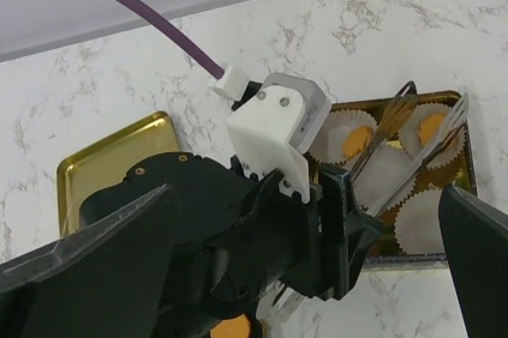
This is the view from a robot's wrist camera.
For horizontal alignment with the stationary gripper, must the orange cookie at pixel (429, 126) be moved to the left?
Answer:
Yes.
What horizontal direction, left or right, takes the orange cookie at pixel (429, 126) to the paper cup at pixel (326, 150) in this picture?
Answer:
left
